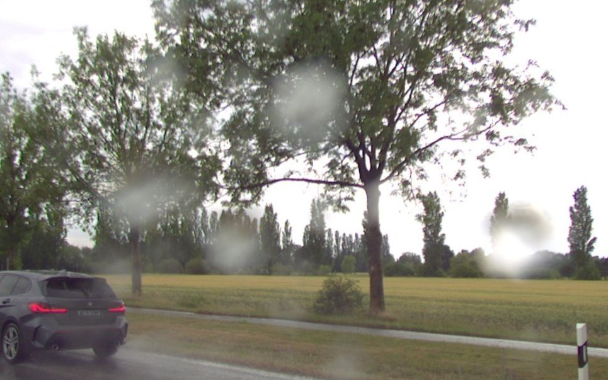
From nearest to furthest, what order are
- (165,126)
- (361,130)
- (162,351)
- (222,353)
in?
(162,351)
(222,353)
(361,130)
(165,126)

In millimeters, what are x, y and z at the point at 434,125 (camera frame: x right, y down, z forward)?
(4403, -2089, 21690)

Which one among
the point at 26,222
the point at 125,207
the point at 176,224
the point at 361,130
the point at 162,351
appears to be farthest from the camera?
the point at 26,222

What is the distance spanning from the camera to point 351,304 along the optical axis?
69.3 feet

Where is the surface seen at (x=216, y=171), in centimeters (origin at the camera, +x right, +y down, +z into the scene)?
(-323, -67, 2320)

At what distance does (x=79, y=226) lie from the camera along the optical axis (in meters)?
31.0

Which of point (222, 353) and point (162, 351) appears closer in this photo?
point (162, 351)

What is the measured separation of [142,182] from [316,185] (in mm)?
9781

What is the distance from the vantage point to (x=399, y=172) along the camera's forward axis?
74.3 ft

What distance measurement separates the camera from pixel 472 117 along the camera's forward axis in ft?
74.5

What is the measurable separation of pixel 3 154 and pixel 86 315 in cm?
3127

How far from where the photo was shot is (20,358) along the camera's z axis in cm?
920

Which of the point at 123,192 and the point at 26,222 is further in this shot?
the point at 26,222

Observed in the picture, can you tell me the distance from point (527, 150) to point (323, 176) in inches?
277

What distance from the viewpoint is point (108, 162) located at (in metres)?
31.5

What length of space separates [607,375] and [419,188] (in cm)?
1338

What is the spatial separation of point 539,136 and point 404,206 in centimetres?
499

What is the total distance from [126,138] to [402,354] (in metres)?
19.3

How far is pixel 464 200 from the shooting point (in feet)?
73.8

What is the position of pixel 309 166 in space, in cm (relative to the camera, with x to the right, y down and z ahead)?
(17, -75, 2117)

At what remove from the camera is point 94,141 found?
28.3 meters

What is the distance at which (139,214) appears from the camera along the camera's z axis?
1138 inches

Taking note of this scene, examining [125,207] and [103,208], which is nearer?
[103,208]
